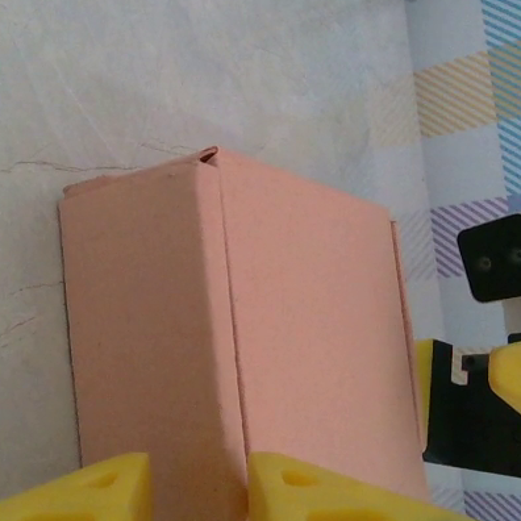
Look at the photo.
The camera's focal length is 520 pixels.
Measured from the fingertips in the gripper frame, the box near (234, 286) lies 0.008 metres right, 0.026 metres up and 0.025 metres forward.
